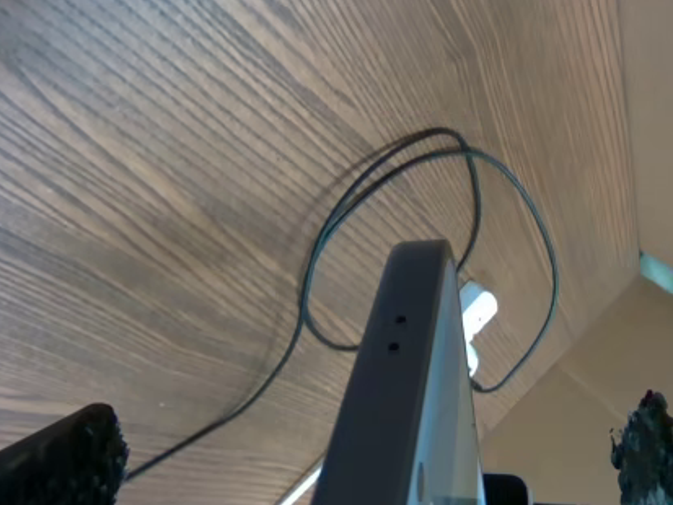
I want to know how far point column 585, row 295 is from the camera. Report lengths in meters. 0.785m.
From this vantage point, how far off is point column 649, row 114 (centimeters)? 54.1cm.
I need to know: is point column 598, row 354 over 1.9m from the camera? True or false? False.
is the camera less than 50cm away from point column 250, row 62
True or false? True.
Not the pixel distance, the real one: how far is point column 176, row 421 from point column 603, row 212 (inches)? 22.0in.
